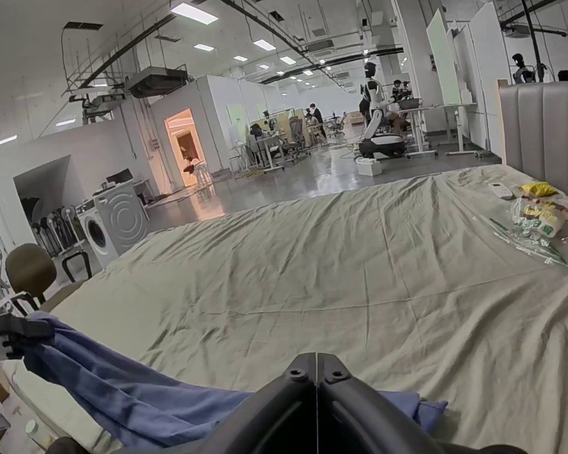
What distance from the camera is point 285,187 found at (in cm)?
411.5

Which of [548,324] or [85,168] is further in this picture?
[85,168]

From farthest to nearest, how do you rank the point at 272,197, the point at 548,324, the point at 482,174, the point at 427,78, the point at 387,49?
the point at 387,49 → the point at 427,78 → the point at 272,197 → the point at 482,174 → the point at 548,324

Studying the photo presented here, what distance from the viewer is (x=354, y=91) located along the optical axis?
6.638 meters

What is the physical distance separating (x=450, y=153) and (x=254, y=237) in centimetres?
368.4

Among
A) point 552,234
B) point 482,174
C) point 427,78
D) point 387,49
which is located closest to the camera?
point 552,234

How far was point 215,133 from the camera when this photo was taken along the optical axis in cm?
720.2

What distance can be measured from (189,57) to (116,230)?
6.809m

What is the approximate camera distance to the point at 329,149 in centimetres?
647.0

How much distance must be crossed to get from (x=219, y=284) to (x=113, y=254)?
8.458 feet

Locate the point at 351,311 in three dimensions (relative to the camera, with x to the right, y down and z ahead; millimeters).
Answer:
(117, 150, 447)

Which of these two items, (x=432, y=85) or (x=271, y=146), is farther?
(x=271, y=146)

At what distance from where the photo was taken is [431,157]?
3.370m

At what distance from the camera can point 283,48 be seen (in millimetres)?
6789

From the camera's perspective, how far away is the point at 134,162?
7311mm

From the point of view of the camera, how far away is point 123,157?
280.63 inches

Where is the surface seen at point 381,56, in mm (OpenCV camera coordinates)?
(2508, -4746, 6125)

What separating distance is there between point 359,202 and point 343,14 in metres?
8.123

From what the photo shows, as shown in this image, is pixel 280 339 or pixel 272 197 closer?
pixel 280 339

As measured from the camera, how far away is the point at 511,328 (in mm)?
277

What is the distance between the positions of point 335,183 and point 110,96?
7058 millimetres

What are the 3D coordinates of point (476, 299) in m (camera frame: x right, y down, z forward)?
(0.317, 0.119, 0.356)

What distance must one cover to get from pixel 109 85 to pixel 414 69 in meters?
7.693
